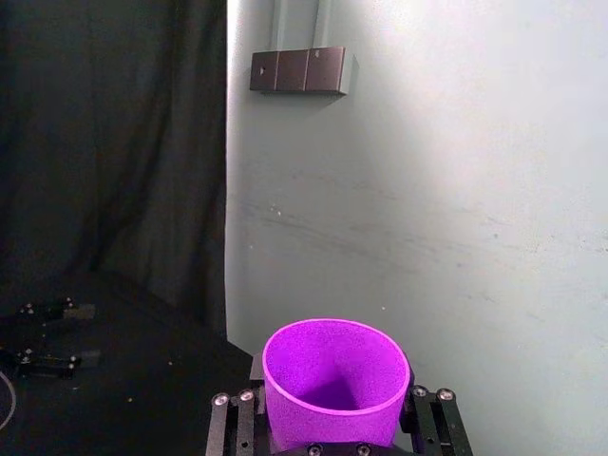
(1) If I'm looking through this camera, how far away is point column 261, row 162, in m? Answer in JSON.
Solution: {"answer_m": 0.975}
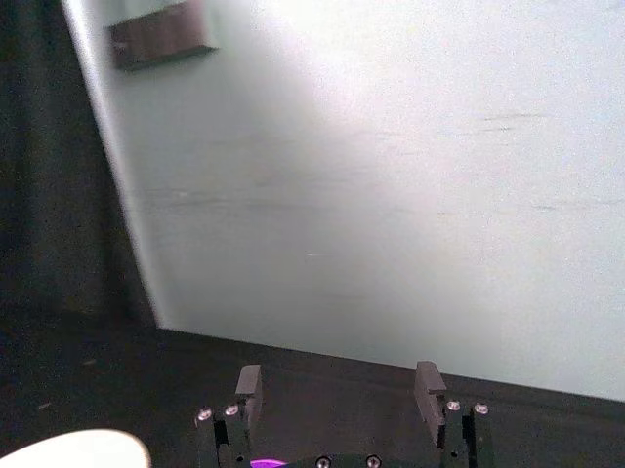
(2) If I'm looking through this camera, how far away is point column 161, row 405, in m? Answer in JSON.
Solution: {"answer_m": 0.434}
